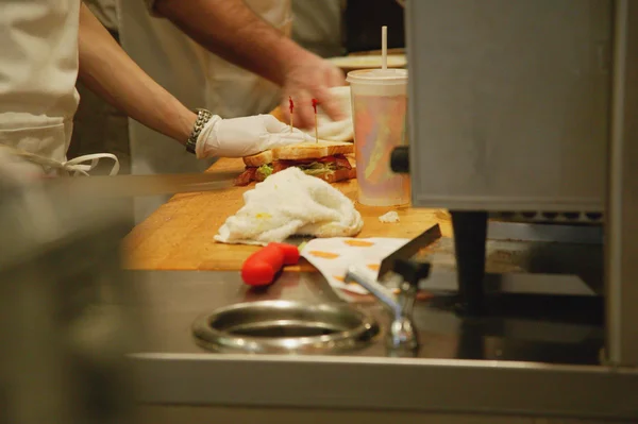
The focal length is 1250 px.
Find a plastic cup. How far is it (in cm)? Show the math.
Position in the image: (379, 134)
Endpoints: (376, 69), (381, 205)
Apparent size = √((381 − 376)² + (205 − 69)²) = 136 px
True size ≈ 16.0 cm
Depth = focal length × true size ÷ apparent size = 1250 × 16.0 ÷ 136 = 147.1 cm
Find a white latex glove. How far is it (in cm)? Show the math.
Position in the image: (245, 136)
Endpoints: (197, 140), (312, 137)
Apparent size = √((312 − 197)² + (140 − 137)²) = 115 px
True size ≈ 16.1 cm
Depth = focal length × true size ÷ apparent size = 1250 × 16.1 ÷ 115 = 175.0 cm
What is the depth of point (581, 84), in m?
1.001
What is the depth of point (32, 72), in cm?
154.7
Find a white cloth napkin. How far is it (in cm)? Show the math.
Position in the image: (290, 212)
Endpoints: (227, 219), (353, 204)
Apparent size = √((353 − 227)² + (219 − 204)²) = 127 px
True size ≈ 13.4 cm
Depth = focal length × true size ÷ apparent size = 1250 × 13.4 ÷ 127 = 131.9 cm
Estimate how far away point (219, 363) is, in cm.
100.2
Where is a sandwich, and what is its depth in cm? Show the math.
Position in the image: (302, 159)
Endpoints: (246, 166), (353, 152)
Apparent size = √((353 − 246)² + (166 − 152)²) = 108 px
True size ≈ 14.4 cm
Depth = focal length × true size ÷ apparent size = 1250 × 14.4 ÷ 108 = 166.7 cm
